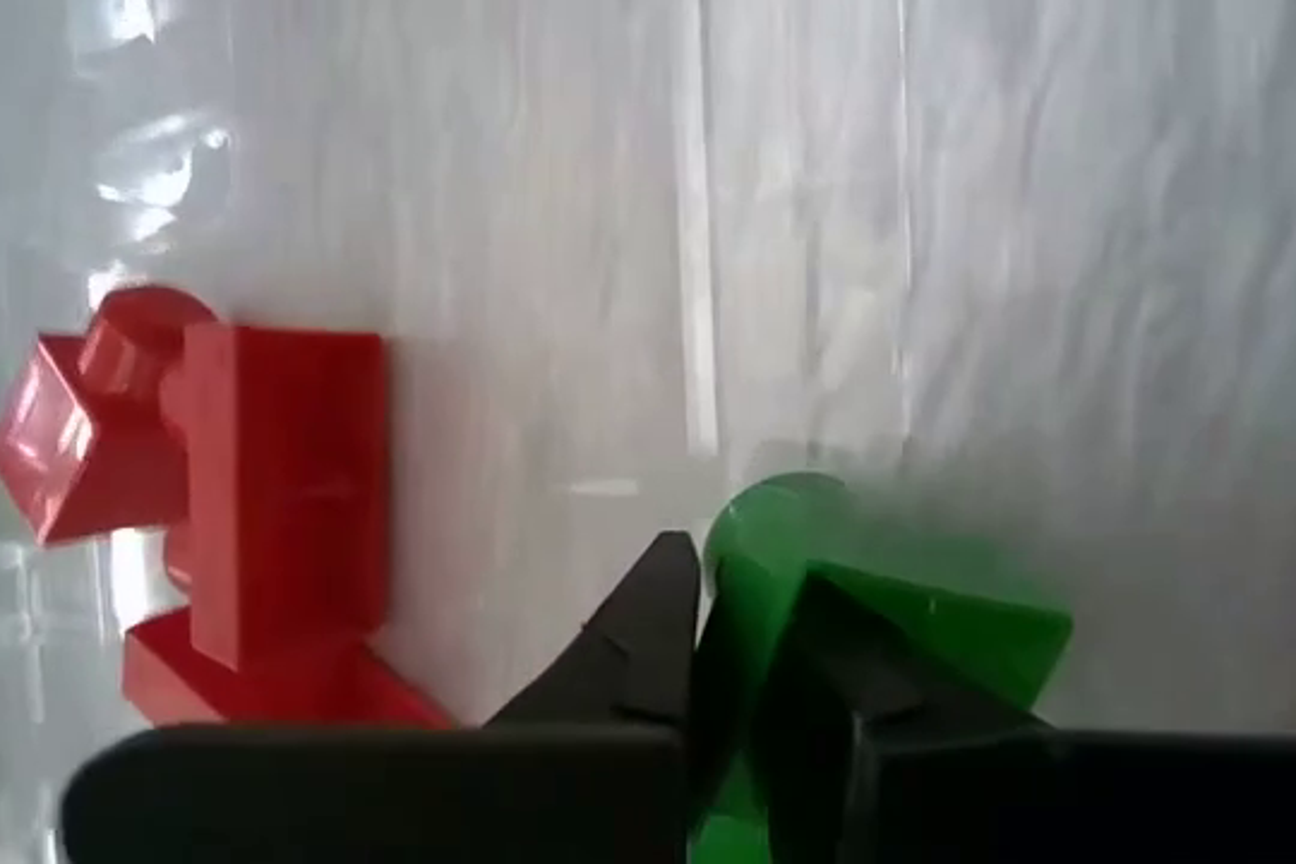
Physically, the red block at column 274, row 392 is about 63 mm in length.
By my estimate, the red block at column 274, row 392 is 147 mm from the camera.
